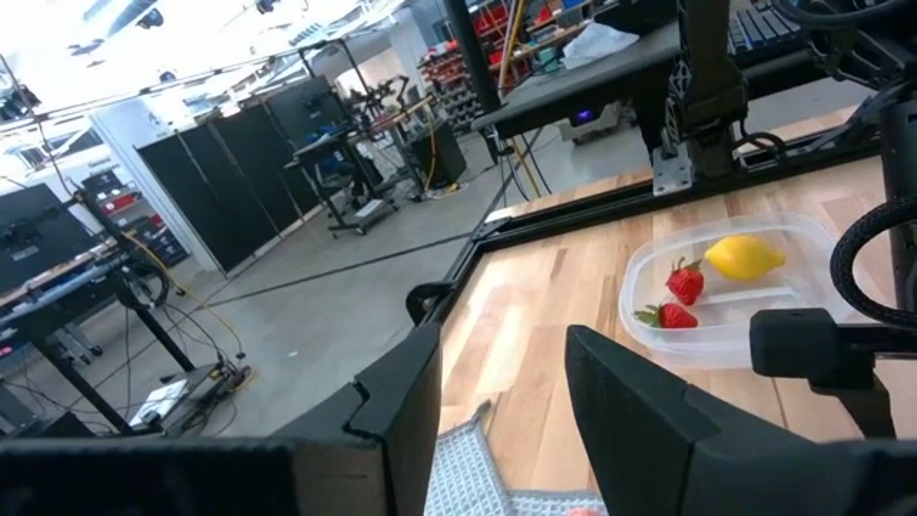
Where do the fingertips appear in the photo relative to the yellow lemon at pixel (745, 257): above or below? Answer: below
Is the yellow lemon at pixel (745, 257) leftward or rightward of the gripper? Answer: right
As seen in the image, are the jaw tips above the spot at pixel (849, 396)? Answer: yes
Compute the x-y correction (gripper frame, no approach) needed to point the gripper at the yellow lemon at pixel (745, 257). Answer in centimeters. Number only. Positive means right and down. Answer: [25.6, 8.7]
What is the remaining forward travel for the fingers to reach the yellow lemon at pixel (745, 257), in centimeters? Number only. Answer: 31.4
